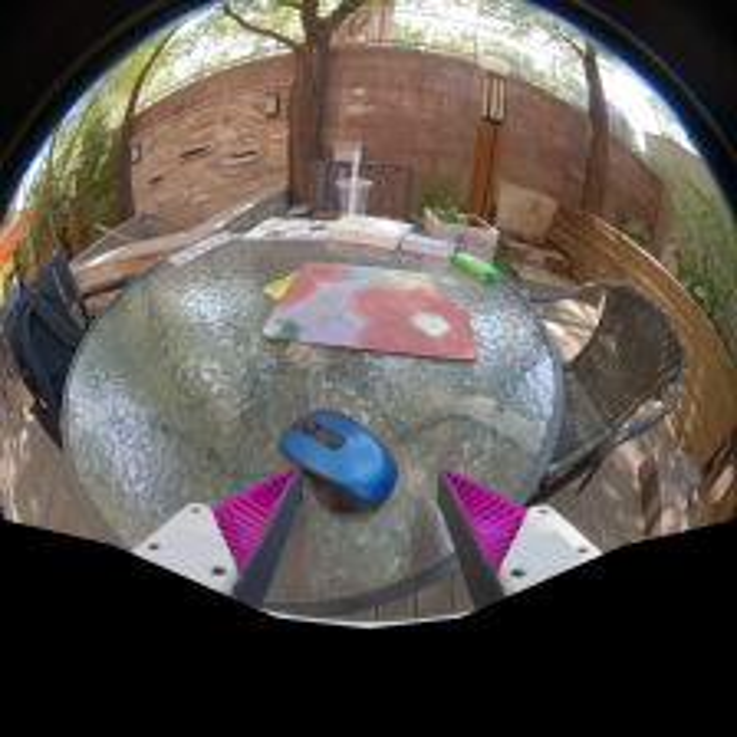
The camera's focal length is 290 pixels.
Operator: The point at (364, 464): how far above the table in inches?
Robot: About 0.9 inches.
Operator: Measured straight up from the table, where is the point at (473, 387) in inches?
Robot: About 0.0 inches.
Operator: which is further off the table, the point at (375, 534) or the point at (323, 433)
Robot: The point at (323, 433).
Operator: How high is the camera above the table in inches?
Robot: About 8.1 inches.
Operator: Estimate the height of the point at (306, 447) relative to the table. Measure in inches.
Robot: About 0.8 inches.
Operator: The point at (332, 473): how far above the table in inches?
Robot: About 0.9 inches.
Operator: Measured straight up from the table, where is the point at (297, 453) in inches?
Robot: About 0.7 inches.
